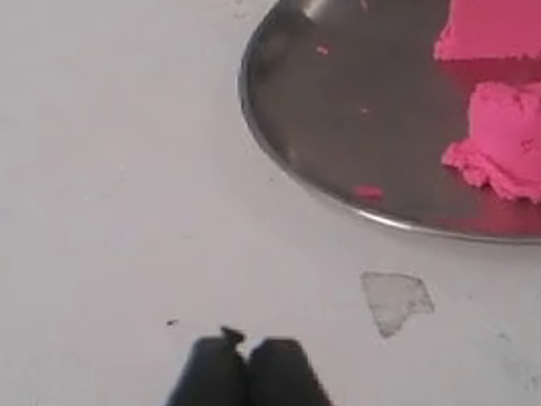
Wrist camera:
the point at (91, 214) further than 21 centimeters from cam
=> Yes
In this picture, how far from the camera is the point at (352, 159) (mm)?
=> About 408 millimeters
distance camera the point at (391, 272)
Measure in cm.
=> About 35.9 centimeters
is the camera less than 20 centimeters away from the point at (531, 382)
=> No
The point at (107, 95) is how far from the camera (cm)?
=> About 49.0 centimeters
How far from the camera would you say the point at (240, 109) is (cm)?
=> About 45.7 centimeters
